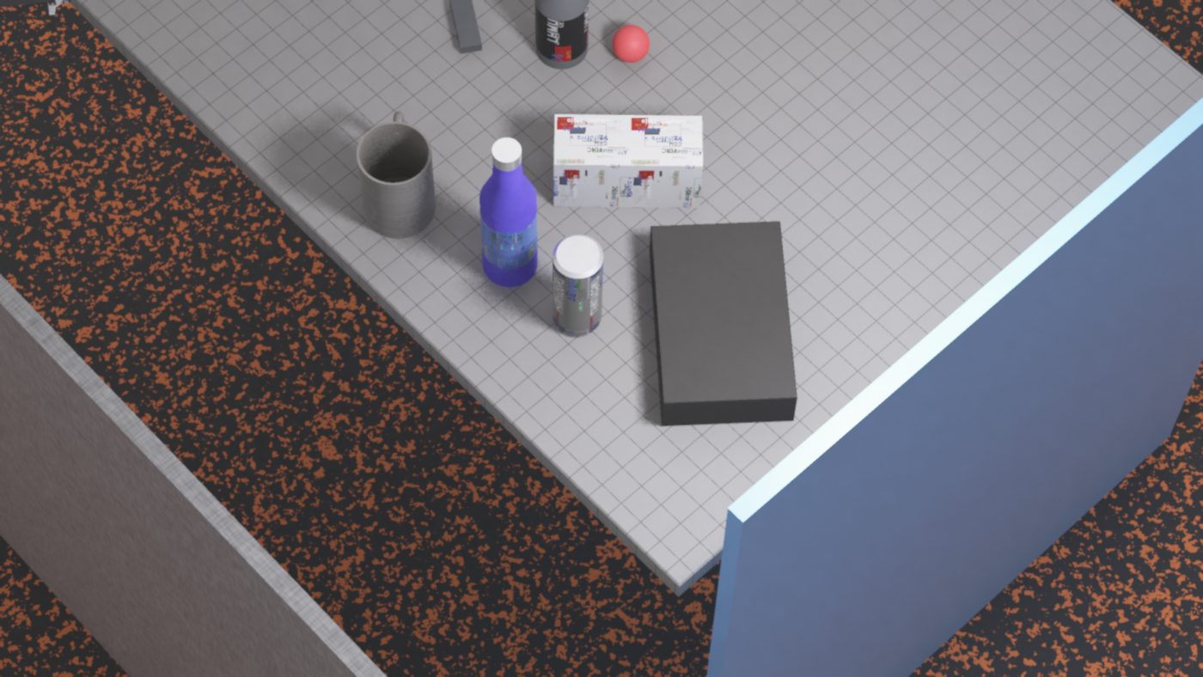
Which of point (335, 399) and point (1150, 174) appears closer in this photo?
point (1150, 174)

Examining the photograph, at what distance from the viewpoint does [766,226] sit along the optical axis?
3.057m

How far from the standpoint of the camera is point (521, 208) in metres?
2.950

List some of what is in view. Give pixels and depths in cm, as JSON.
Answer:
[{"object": "ball", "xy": [631, 44], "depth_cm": 318.5}, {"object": "block", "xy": [466, 26], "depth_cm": 322.4}]

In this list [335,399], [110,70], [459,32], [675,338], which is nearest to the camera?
[675,338]

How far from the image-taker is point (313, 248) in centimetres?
396.1

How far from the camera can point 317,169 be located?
10.323 ft

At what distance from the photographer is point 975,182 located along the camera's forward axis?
10.335 feet

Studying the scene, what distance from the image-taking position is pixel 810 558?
2894mm

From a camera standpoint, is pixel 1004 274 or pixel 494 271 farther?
pixel 494 271

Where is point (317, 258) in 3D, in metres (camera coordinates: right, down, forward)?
(-0.396, -0.112, 3.954)

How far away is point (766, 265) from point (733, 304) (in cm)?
6.0

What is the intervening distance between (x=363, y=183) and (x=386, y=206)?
0.116 feet

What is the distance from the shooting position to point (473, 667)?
3.667 meters

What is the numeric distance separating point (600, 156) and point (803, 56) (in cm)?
31.5

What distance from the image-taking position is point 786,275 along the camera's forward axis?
309.0cm

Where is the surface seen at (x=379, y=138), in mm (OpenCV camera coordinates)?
(-240, -216, 3061)

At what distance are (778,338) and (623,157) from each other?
261 mm
